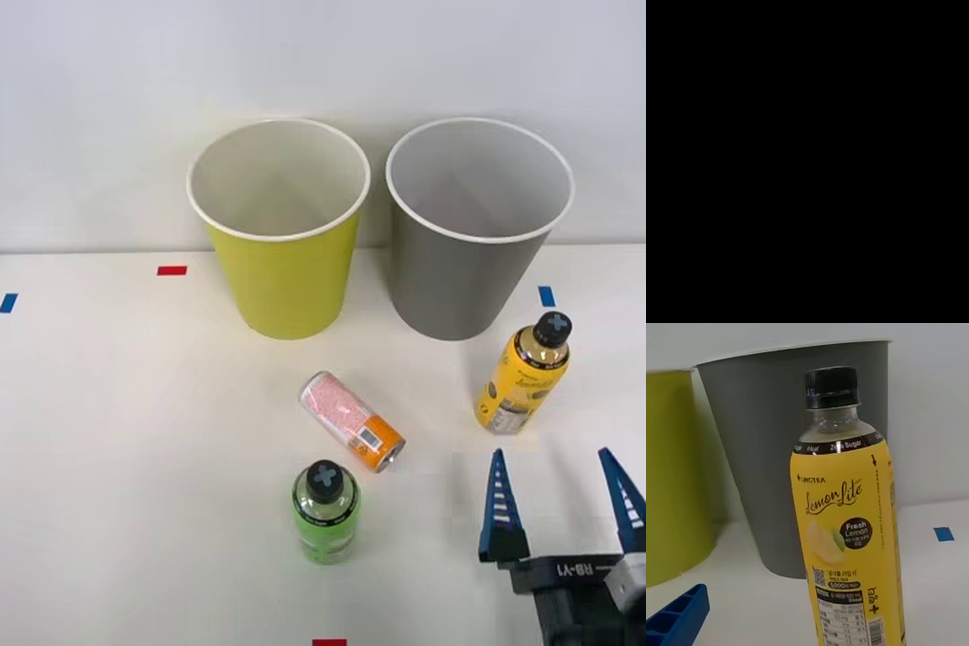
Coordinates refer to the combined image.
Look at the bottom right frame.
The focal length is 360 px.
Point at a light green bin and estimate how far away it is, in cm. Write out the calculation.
Position in the image: (661, 478)
Endpoints: (675, 371), (675, 577)
Apparent span = 577 - 371 = 206 px
Actual span ≈ 23.4 cm
Distance from the camera = focal length * actual span / apparent span = 360 * 23.4 / 206 = 40.9 cm
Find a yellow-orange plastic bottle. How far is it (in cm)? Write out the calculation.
Position in the image: (849, 550)
Endpoints: (798, 531), (896, 524)
Apparent span = sqrt((896 - 798)^2 + (531 - 524)^2) = 98 px
Actual span ≈ 5.9 cm
Distance from the camera = focal length * actual span / apparent span = 360 * 5.9 / 98 = 21.7 cm
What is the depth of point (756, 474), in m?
0.345
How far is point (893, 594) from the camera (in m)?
0.226
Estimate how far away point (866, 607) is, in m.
0.218
